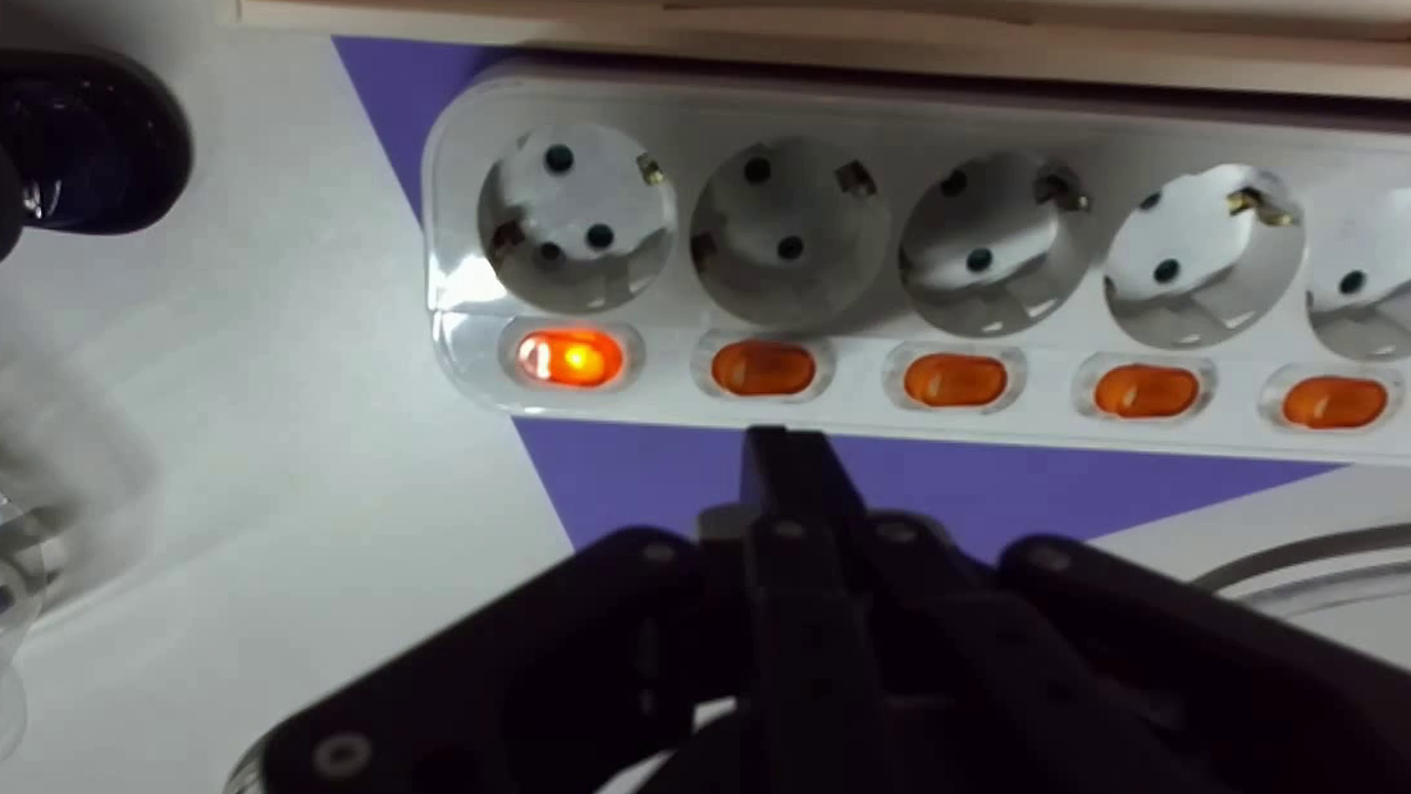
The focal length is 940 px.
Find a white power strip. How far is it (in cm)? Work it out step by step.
Position in the image: (1035, 270)
Edge pixels: (923, 436), (942, 92)
Size in pixels = sqrt((942 - 923)^2 + (436 - 92)^2) = 345 px
Real size: about 7.4 cm
Depth = focal length * real size / size in pixels = 940 * 7.4 / 345 = 20.2 cm
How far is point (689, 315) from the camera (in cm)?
19.7
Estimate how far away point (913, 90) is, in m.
0.187
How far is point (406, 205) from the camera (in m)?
0.225
